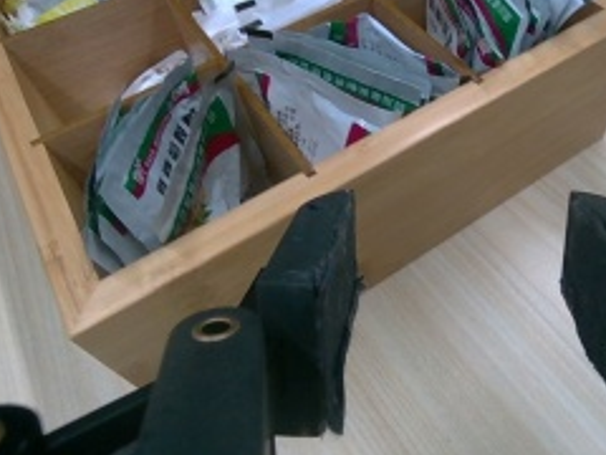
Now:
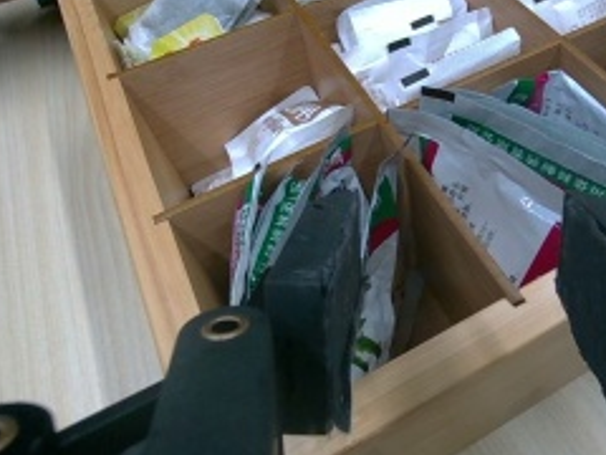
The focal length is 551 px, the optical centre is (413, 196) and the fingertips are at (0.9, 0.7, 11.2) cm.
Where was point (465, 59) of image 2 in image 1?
[294, 11]
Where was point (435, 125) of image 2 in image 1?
[263, 60]
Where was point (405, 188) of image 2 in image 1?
[243, 110]
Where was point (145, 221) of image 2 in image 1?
[23, 146]
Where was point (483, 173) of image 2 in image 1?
[302, 94]
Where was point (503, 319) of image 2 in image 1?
[299, 185]
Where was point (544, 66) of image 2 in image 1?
[355, 12]
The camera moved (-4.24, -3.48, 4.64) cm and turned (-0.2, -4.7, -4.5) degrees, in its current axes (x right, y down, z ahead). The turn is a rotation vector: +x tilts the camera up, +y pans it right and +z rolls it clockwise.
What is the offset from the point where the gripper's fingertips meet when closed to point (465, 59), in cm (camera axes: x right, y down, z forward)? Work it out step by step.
In image 1: (294, 11)
Lens distortion: small
Corrected for the turn = (294, 11) rotated by (0.2, 4.7, 4.5) degrees = (355, 4)
Shift in x = 355 - 465 = -110 px
Pixels from centre = 355 - 413 = -58 px
Depth = (focal length * move right - pixels from centre * move ahead) / shift = (551 * (-4.24) - (-58) * 4.64) / (-110) = (-2336.24 - (-269.12)) / (-110) = -2067.12 / (-110) = 18.8 cm
Right of the camera = (x - centre x) * depth / focal length = (465 - 413) * 18.8 / 551 = 1.8 cm
Down from the camera = (y - centre y) * depth / focal length = (59 - 196) * 18.8 / 551 = -4.7 cm
From the fingertips = (right, down, depth) - fingertips = (1.8, -4.7, 18.8) - (0.9, 0.7, 11.2) = (0.9, -5.4, 7.6) cm
If I closed now, would that point be between the fingertips? no
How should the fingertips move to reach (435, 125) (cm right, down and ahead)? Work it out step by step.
In image 1: (263, 60)
Lens distortion: small
Corrected for the turn = (263, 60) rotated by (0.2, 4.7, 4.5) degrees = (321, 51)
Shift in x = 321 - 435 = -114 px
Pixels from centre = 321 - 413 = -92 px
Depth = (focal length * move right - pixels from centre * move ahead) / shift = (551 * (-4.24) - (-92) * 4.64) / (-114) = (-2336.24 - (-426.88)) / (-114) = -1909.36 / (-114) = 16.7 cm
Right of the camera = (x - centre x) * depth / focal length = (435 - 413) * 16.7 / 551 = 0.7 cm
Down from the camera = (y - centre y) * depth / focal length = (125 - 196) * 16.7 / 551 = -2.2 cm
From the fingertips = (right, down, depth) - fingertips = (0.7, -2.2, 16.7) - (0.9, 0.7, 11.2) = (-0.2, -2.9, 5.5) cm
If I closed now, would that point be between the fingertips? no
